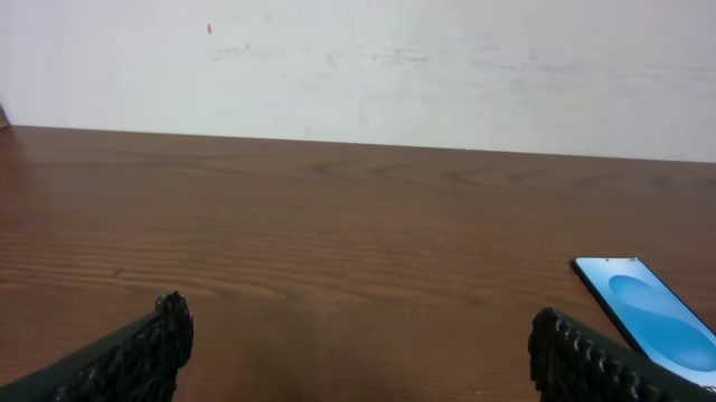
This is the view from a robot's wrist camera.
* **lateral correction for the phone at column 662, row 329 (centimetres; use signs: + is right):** 25.0
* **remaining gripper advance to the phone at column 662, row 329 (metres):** 0.150
